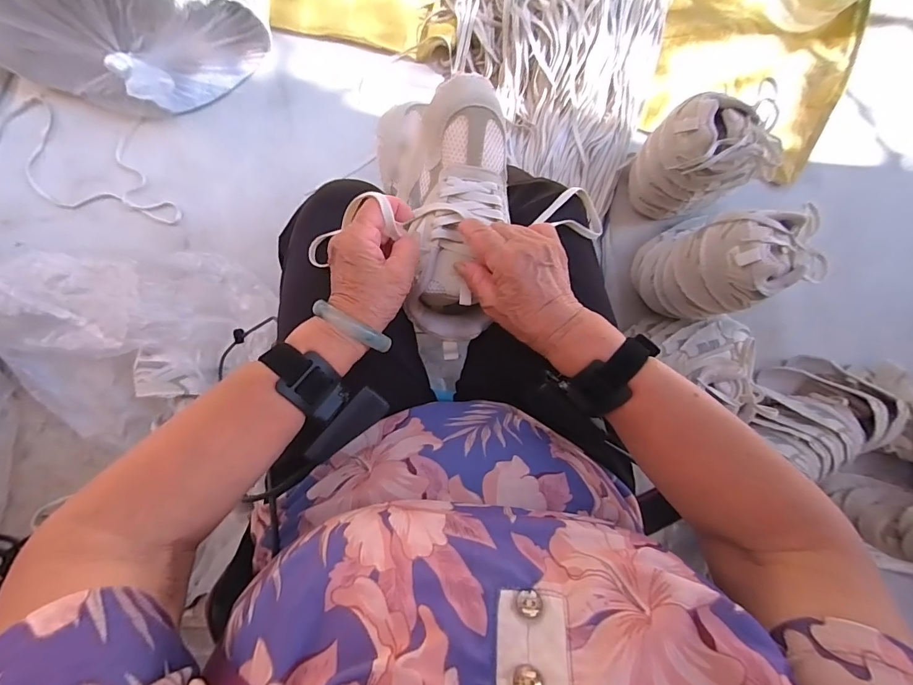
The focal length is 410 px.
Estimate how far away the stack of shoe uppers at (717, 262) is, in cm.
66.4
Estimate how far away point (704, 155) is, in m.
0.612
